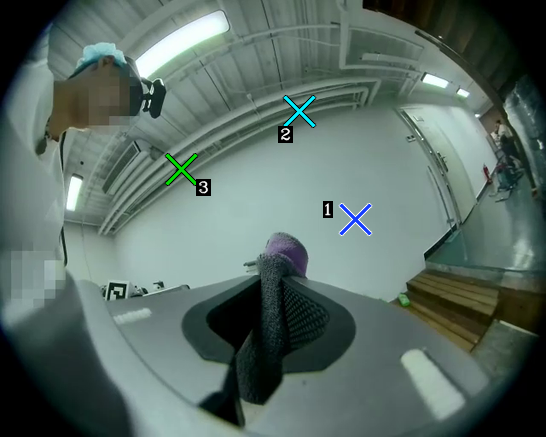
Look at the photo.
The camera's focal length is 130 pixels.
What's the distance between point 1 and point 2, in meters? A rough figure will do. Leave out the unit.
1.5
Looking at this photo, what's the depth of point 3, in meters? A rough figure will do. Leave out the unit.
1.9
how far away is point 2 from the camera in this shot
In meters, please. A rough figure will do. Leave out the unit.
1.4
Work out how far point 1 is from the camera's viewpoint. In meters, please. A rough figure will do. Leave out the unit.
1.2
